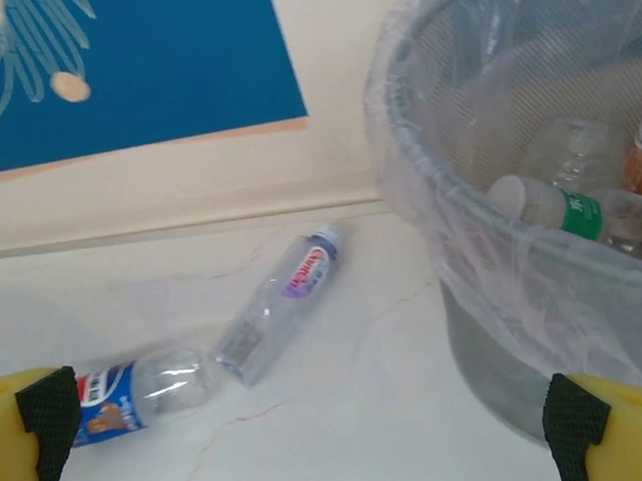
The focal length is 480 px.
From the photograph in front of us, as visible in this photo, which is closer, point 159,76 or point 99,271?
point 159,76

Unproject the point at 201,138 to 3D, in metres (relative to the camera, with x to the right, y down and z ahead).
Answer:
(-0.130, -0.112, 0.518)

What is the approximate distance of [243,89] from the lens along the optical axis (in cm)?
46.7

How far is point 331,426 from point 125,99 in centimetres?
37.5

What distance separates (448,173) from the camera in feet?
0.656

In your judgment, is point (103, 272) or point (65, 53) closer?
point (65, 53)

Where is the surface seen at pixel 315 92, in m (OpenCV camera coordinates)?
(-0.006, -0.147, 0.469)

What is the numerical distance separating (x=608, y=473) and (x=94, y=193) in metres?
0.619

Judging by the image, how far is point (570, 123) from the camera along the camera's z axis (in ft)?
1.190

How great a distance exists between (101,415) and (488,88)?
422mm

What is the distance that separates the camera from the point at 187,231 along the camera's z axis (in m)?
0.613

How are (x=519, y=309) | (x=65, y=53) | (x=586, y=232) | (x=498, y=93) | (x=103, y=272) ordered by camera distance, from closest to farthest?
(x=519, y=309) → (x=586, y=232) → (x=498, y=93) → (x=65, y=53) → (x=103, y=272)

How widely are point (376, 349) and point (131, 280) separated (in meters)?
0.316

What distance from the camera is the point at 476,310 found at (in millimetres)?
235

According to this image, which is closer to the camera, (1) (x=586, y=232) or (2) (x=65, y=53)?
(1) (x=586, y=232)

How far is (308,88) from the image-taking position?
18.30 inches

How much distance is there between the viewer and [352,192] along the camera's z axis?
0.577m

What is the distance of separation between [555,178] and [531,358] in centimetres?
18.3

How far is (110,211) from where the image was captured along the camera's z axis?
0.620 metres

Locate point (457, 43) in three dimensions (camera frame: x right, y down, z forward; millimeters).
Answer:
(87, -126, 303)

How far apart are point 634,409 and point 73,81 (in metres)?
0.519

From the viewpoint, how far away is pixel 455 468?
385 mm

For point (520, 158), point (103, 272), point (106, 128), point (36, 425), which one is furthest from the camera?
point (103, 272)
